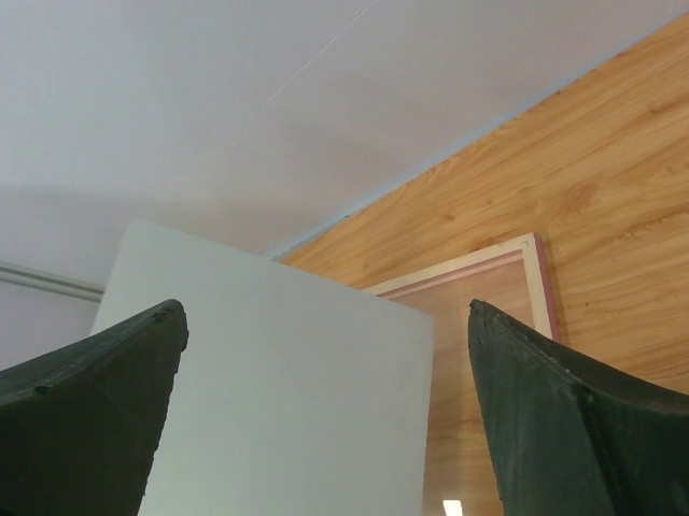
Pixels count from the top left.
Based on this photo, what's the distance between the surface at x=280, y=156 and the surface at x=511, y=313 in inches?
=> approximately 14.1 in
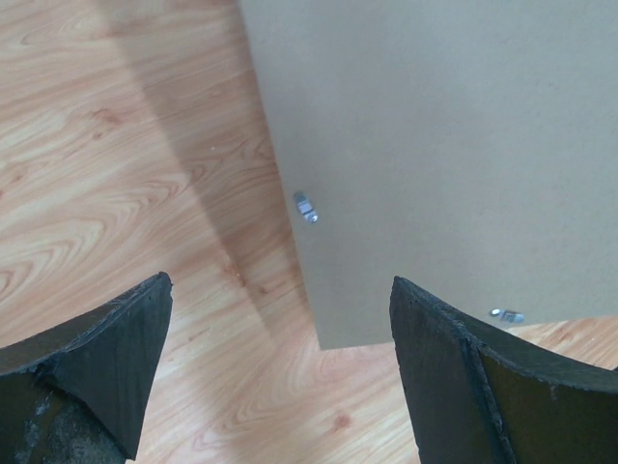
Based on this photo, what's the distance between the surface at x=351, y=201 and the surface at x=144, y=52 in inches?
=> approximately 10.5 in
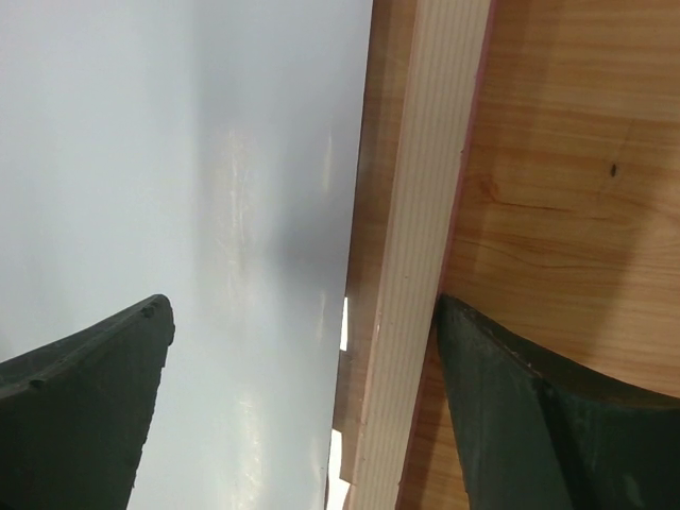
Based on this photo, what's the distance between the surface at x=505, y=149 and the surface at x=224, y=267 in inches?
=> approximately 4.4 in
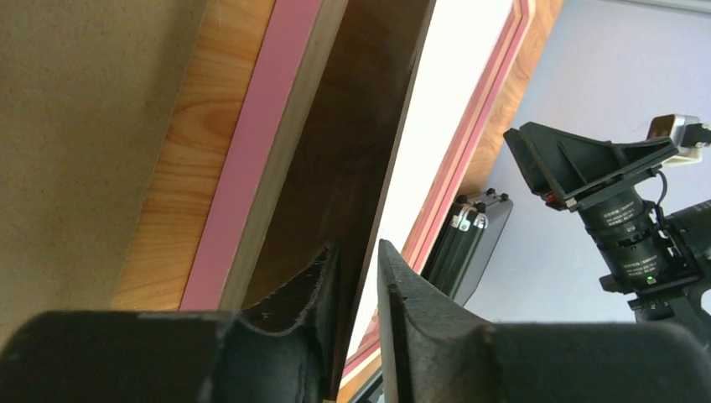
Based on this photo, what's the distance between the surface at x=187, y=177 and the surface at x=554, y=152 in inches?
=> approximately 12.8 in
